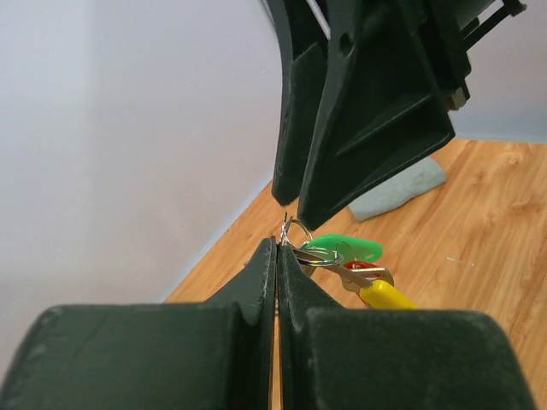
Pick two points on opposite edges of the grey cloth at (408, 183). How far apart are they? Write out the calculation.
Actual span ≈ 19.2 cm
Endpoints: (354, 214), (440, 166)
Span in pixels = √((440 - 354)² + (214 - 166)²) = 98 px
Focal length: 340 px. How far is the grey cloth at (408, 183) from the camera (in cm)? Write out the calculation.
Depth = focal length × actual span / span in pixels = 340 × 19.2 / 98 = 66.6 cm
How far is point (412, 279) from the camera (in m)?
0.542
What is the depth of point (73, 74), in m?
0.600
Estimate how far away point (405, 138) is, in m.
0.157
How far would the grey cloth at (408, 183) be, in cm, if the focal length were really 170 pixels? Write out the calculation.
Depth = focal length × actual span / span in pixels = 170 × 19.2 / 98 = 33.3 cm
